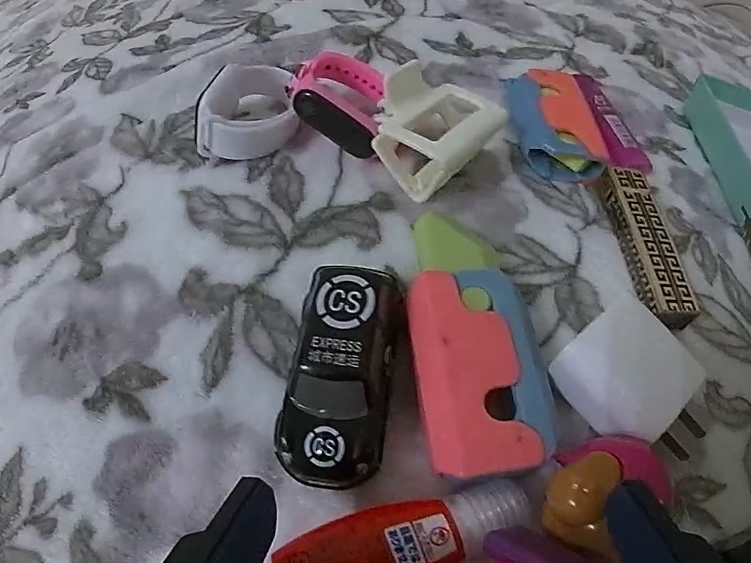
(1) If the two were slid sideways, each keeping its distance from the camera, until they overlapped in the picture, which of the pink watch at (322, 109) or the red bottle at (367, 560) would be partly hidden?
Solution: the pink watch
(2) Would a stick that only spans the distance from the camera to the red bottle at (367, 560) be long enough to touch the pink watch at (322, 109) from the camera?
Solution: no
